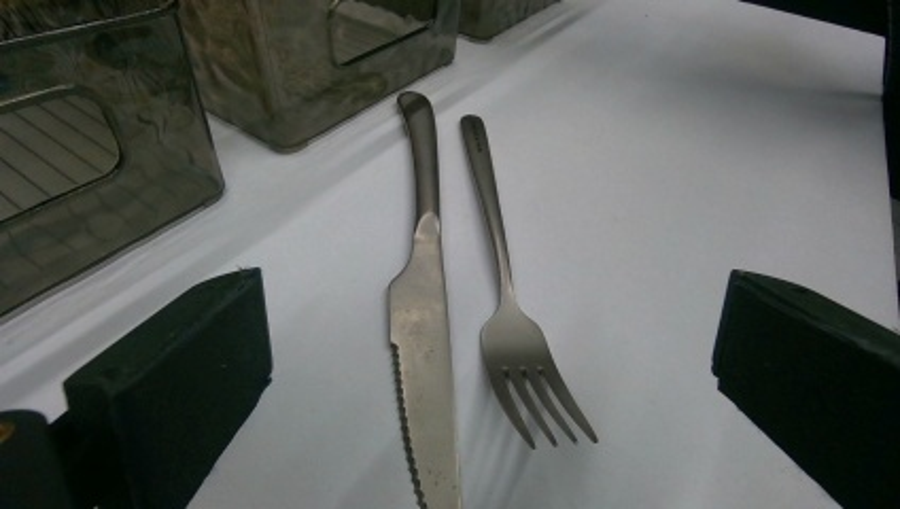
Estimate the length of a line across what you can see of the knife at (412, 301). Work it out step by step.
Real size ≈ 2.0 cm
Opposite edges: (388, 303), (443, 299)
Size in pixels = √((443 − 388)² + (303 − 299)²) = 55 px
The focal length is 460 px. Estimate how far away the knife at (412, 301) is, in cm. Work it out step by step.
Distance from the camera = focal length × real size ÷ size in pixels = 460 × 2.0 ÷ 55 = 16.7 cm
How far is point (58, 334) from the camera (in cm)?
14.6
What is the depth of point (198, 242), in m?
0.179
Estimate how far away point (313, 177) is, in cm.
21.3
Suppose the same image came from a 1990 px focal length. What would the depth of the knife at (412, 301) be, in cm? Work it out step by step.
Distance from the camera = focal length × real size ÷ size in pixels = 1990 × 2.0 ÷ 55 = 72.4 cm
